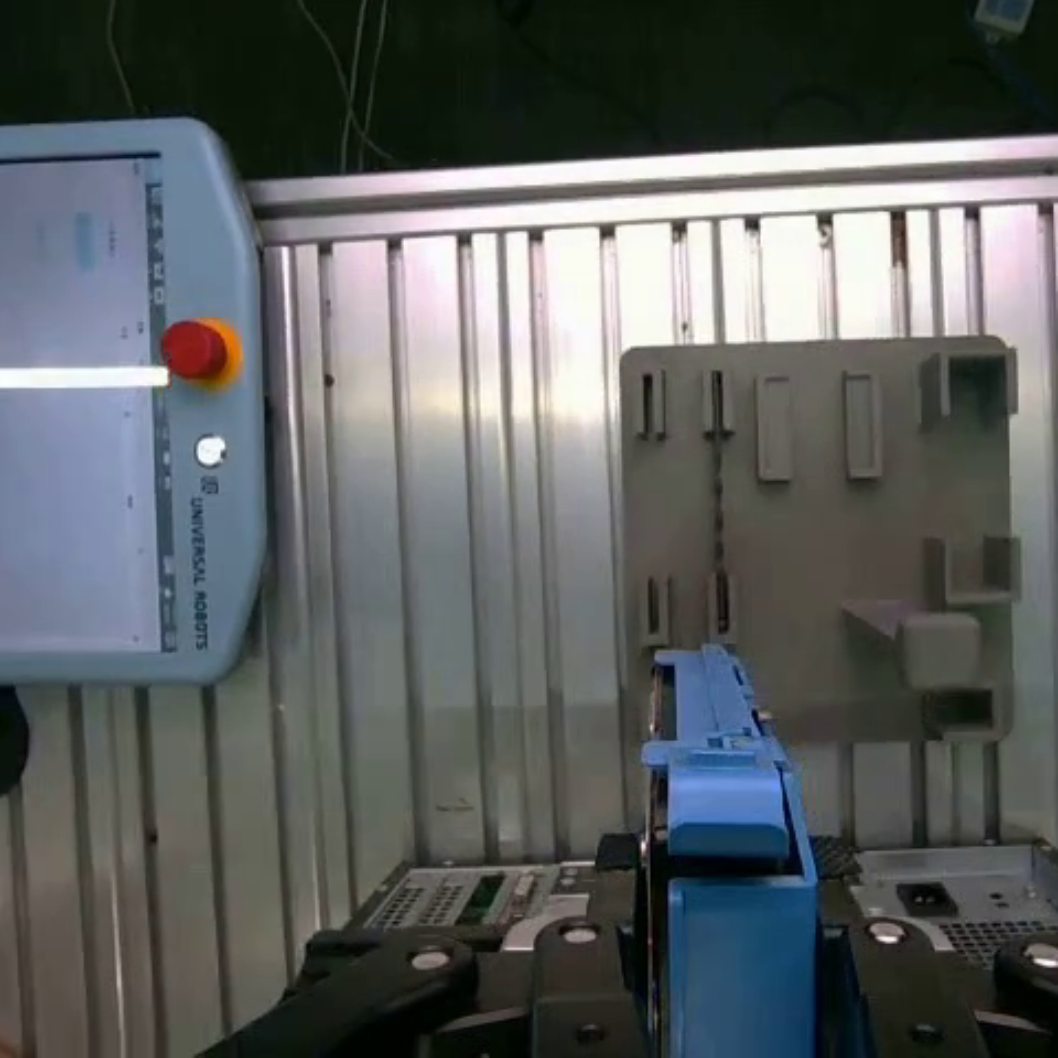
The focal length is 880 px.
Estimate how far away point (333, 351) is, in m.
0.494
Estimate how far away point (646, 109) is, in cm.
131.1
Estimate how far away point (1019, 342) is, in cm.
47.3
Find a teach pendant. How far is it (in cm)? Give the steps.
Location: (82, 397)
Edges: (114, 122), (114, 682)
Size in pixels = 682 - 122 = 560 px
Physical size ≈ 29.3 cm
Depth = focal length × physical size / size in pixels = 880 × 29.3 / 560 = 46.0 cm
